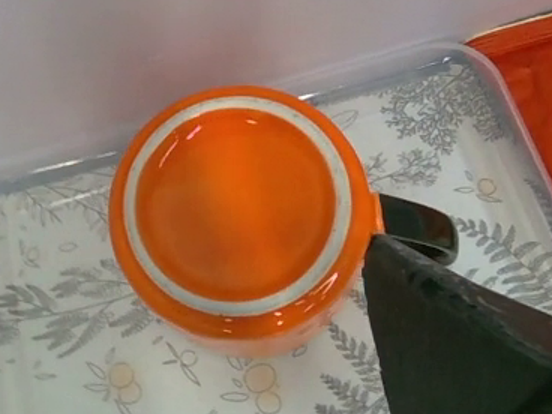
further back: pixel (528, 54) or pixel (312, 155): pixel (528, 54)
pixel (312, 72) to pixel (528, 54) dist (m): 0.092
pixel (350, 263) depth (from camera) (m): 0.197
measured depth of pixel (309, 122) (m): 0.206
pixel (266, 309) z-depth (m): 0.194
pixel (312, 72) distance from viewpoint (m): 0.287
